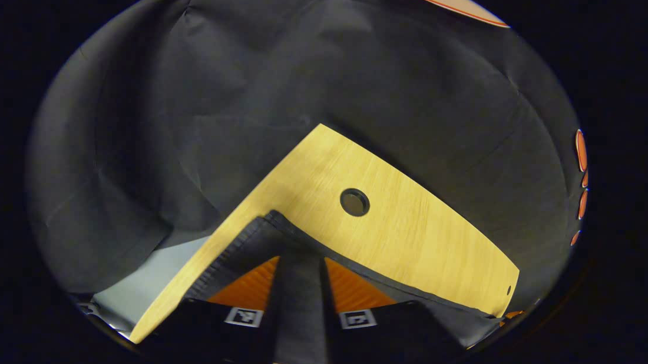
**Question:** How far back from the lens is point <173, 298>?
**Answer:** Roughly 12.1 cm.

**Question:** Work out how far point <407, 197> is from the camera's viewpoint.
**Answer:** Roughly 33.6 cm.

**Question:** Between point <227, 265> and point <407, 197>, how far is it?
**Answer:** Roughly 32.2 cm.

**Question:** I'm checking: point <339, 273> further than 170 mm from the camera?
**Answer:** No.

